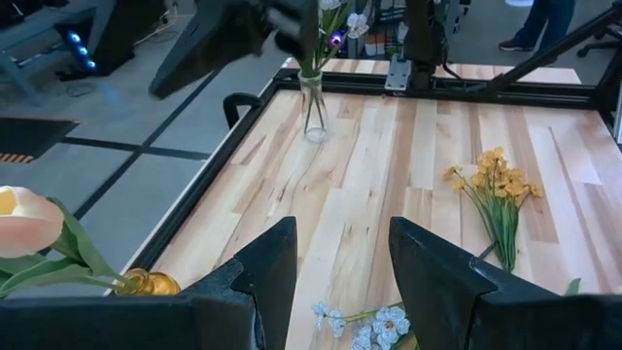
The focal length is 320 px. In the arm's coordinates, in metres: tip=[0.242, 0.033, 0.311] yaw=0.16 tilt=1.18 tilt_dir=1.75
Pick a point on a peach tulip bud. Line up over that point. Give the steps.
Peach tulip bud: pixel (31, 215)
Going straight down, the gripper lands: below the picture
Gap right in the picture: about -0.147 m
Gap up in the picture: about 0.031 m
Picture right, in the arm's axes = (cos(yaw), sin(yaw)) = (cos(0.16), sin(0.16)) = (0.987, 0.159)
Picture up, in the arm's axes = (-sin(yaw), cos(yaw)) = (-0.159, 0.987)
Move = gap right * picture right + gap up * picture up = -0.147 * (0.987, 0.159) + 0.031 * (-0.159, 0.987) = (-0.150, 0.007) m
Goal = tip + move = (0.242, 0.033) + (-0.150, 0.007) = (0.092, 0.040) m
Distance to move = sqrt((-0.150)^2 + 0.007^2) = 0.150 m
Lined up before the move (within 0.02 m)? 0.150 >= 0.02, so no
